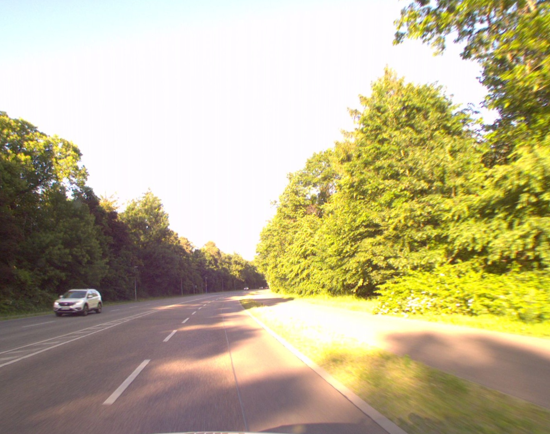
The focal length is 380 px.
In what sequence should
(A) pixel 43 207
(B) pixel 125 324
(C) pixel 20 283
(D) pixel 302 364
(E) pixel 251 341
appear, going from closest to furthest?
(D) pixel 302 364 < (E) pixel 251 341 < (B) pixel 125 324 < (C) pixel 20 283 < (A) pixel 43 207

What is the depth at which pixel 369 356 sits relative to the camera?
7.88m

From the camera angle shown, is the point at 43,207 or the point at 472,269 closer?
the point at 472,269

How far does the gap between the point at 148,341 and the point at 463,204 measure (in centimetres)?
1290

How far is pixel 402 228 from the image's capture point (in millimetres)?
19396

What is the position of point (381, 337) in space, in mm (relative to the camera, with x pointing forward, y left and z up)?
(10683, -2846, -3266)

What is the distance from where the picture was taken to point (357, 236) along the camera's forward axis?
2296 cm

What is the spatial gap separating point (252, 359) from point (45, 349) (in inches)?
215

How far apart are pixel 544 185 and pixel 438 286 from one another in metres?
4.46

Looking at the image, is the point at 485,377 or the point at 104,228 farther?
the point at 104,228

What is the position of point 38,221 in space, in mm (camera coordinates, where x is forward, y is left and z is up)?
(36777, 24607, -163)

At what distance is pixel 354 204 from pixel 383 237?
3344 millimetres

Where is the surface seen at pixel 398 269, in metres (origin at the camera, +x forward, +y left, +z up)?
(18.90, -5.55, -2.50)

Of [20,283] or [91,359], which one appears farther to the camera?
[20,283]

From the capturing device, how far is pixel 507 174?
13.7 meters

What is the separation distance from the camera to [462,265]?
51.0ft

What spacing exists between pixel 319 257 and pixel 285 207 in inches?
625

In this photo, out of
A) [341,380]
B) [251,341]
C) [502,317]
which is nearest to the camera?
[341,380]

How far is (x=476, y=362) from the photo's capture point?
289 inches

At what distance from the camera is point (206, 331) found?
498 inches

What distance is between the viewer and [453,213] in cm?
1815

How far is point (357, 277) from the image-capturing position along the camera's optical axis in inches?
940

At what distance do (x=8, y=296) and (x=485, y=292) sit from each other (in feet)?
98.8
